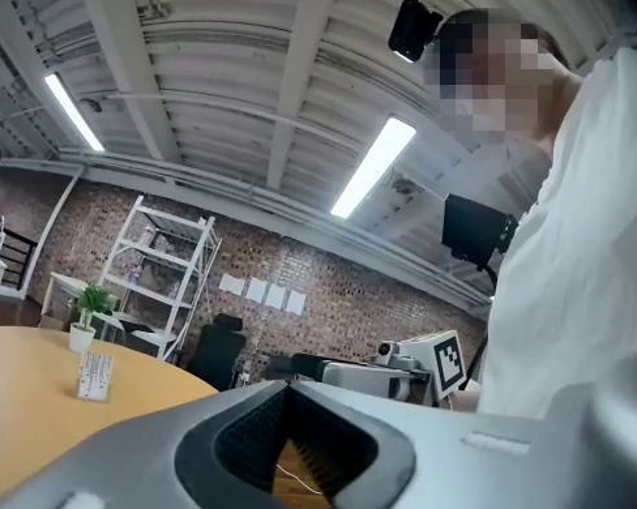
What's the range from the camera to the spot at pixel (419, 161)? (Unit: metres) Answer in a sentence. That's 2.1 m.
Say the depth of the spot at pixel (358, 141). (Unit: metres) Answer in a sentence. That's 2.1 m.
Estimate depth: the spot at pixel (417, 196). (Unit: metres) Tell me briefly. Estimated at 2.6 m.
Which of the spot at pixel (407, 171) and the spot at pixel (235, 259) is at the front, depth-wise? Answer in a sentence. I'd say the spot at pixel (407, 171).
What's the distance from my viewpoint to the spot at pixel (111, 270)? (Unit: metres) Tell me briefly. Somewhere near 1.9 m.
I'd like the distance from the camera to the spot at pixel (167, 154). (Unit: metres) Answer in a sentence. The depth is 2.2 m.
